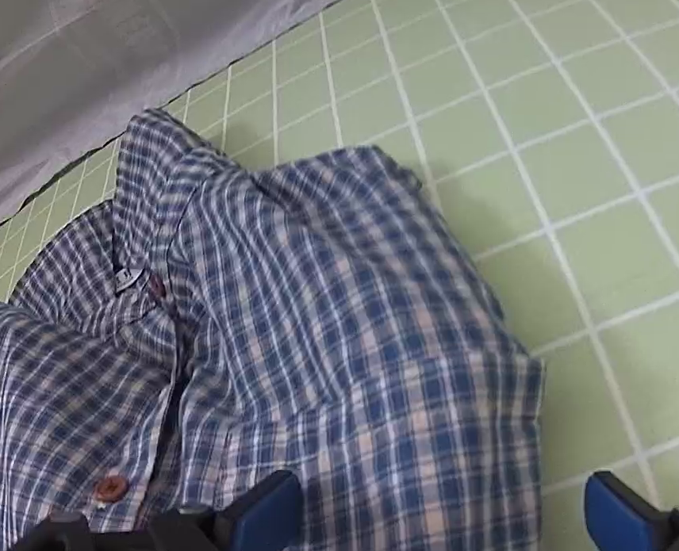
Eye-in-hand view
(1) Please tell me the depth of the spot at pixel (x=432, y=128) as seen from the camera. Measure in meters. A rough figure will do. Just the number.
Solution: 0.27
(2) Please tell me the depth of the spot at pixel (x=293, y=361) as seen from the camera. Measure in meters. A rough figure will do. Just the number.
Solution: 0.19
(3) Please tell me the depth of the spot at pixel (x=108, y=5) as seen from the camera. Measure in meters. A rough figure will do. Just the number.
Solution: 0.39
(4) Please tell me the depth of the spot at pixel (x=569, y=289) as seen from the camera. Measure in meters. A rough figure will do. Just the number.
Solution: 0.19
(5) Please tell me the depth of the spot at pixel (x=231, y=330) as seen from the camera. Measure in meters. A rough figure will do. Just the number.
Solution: 0.21
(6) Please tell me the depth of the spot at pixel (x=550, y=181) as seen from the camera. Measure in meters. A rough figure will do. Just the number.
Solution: 0.22
